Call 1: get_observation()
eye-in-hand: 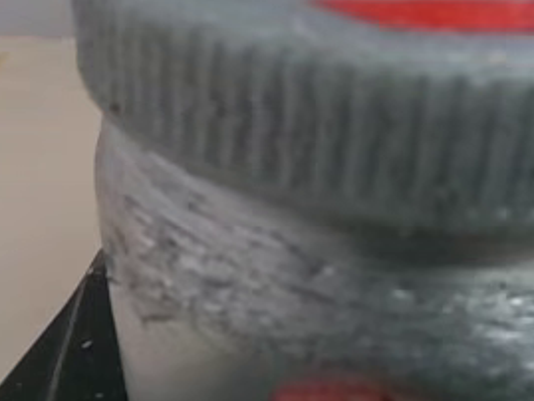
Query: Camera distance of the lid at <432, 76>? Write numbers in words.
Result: fifty millimetres
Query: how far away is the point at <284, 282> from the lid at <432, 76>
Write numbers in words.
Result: seventeen millimetres
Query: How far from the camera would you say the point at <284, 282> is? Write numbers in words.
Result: fifty-three millimetres
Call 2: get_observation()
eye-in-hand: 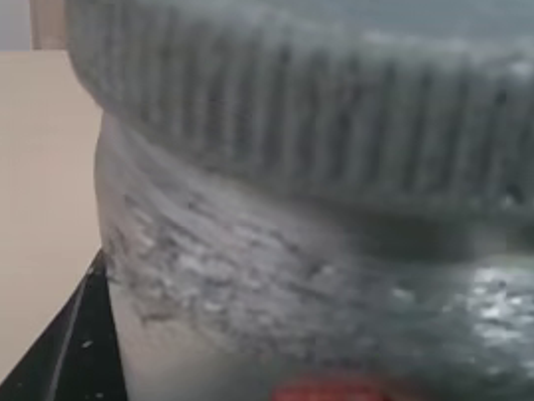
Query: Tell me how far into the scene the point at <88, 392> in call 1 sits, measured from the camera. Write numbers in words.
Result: sixty-four millimetres
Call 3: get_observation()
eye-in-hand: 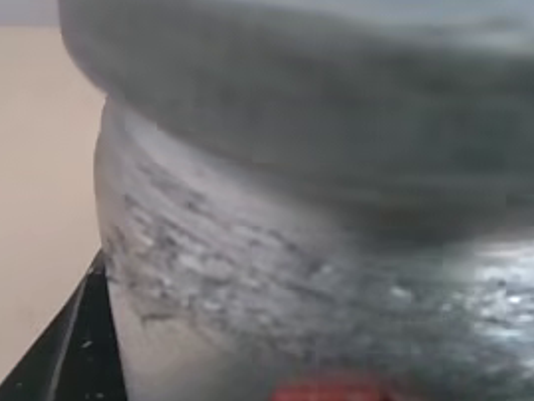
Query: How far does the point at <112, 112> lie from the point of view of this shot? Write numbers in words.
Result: fifty-nine millimetres
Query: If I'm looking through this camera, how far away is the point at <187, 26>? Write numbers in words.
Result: fifty-four millimetres
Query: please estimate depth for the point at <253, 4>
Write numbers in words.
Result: fifty-two millimetres
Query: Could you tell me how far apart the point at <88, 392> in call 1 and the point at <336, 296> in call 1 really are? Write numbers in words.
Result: twenty-four millimetres
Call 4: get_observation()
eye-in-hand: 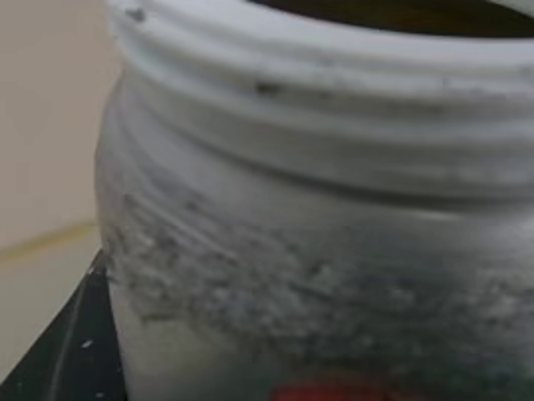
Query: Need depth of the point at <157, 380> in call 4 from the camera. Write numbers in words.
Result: fifty-eight millimetres
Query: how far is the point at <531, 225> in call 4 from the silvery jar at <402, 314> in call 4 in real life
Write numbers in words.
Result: ten millimetres
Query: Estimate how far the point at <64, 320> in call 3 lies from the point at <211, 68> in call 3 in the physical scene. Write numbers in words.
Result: thirty-two millimetres
